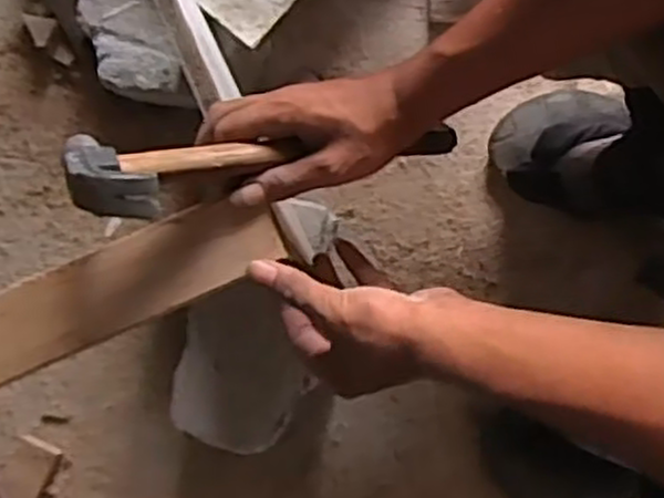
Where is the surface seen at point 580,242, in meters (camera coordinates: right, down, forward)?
(0.218, -0.005, 0.710)

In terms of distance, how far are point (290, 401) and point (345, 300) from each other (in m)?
0.223

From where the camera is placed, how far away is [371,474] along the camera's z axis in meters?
0.737

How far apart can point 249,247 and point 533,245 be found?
299 millimetres

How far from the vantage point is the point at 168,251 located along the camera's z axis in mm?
534

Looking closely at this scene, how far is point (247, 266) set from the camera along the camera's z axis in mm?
525

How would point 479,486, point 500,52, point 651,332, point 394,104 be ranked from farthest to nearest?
point 479,486 → point 394,104 → point 500,52 → point 651,332

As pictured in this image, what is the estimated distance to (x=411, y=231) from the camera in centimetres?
74.1

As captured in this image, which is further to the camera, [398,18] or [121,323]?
[398,18]

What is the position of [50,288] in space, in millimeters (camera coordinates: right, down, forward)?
(-172, 22, 546)

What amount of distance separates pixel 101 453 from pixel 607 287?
457 millimetres

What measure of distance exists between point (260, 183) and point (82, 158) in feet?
0.336

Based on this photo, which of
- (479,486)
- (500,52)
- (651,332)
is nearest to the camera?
(651,332)

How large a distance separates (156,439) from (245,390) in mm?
122

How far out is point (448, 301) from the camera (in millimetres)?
476

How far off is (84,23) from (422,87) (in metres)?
0.380

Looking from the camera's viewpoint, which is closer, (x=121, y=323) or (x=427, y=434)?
(x=121, y=323)

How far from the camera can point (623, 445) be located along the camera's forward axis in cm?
37.9

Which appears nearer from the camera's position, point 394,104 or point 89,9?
point 394,104

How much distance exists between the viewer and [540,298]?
2.340 ft

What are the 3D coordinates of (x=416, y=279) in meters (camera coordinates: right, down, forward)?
(0.077, 0.026, 0.740)

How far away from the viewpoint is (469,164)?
73.9cm

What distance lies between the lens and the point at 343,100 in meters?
0.504
